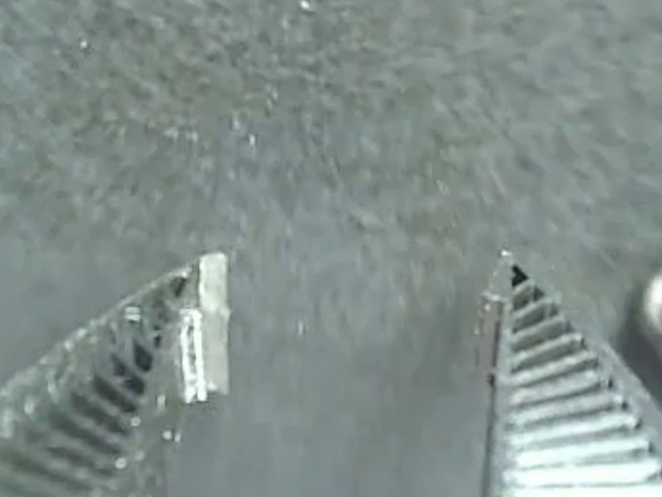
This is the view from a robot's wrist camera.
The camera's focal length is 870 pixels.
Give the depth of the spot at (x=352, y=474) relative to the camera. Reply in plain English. 5.5 inches from the camera.
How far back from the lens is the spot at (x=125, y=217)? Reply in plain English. Maybe 4.9 inches.
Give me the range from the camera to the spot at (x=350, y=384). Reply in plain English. It's 5.3 inches away.
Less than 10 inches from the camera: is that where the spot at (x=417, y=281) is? yes
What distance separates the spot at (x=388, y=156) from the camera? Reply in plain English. Around 4.9 inches.
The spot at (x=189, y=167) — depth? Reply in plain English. It's roughly 4.9 inches from the lens.
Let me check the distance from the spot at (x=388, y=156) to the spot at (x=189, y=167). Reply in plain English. About 1.1 inches apart.
